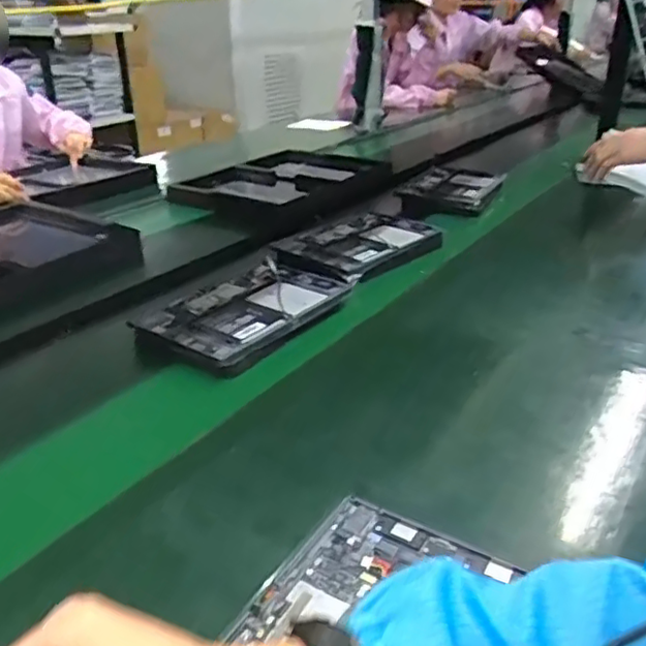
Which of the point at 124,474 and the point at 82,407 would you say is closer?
the point at 124,474

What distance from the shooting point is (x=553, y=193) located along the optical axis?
4.343 feet

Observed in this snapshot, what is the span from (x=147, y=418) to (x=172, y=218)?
81.4 cm

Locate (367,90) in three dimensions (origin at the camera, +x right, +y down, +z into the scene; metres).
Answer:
(0.147, -0.771, 2.195)

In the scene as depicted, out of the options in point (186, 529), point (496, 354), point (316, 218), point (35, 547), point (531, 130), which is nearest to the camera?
point (186, 529)

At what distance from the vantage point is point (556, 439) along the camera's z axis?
0.654 metres

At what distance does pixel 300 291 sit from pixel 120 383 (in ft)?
0.901

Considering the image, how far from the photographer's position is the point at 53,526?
607 millimetres

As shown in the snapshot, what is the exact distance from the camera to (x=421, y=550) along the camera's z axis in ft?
1.578

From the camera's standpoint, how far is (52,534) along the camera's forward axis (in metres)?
0.604

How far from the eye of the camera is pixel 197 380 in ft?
2.314

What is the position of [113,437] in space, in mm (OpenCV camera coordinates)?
(-202, 111, 639)

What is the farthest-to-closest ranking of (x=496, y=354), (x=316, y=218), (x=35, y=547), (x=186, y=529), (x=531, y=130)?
(x=531, y=130) → (x=316, y=218) → (x=496, y=354) → (x=35, y=547) → (x=186, y=529)

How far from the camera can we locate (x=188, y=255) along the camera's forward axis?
4.456ft

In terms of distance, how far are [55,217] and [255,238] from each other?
37.3 cm

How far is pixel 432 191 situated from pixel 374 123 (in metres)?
0.862

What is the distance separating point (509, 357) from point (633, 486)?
24.2 cm

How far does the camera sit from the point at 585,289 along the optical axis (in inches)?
37.98

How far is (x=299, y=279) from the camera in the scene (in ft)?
3.090

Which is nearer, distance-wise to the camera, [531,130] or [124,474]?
[124,474]

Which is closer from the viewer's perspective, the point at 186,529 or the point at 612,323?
the point at 186,529

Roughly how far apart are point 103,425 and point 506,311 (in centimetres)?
55.2

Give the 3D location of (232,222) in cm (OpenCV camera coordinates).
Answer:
(-18.0, -19.8, 131.1)
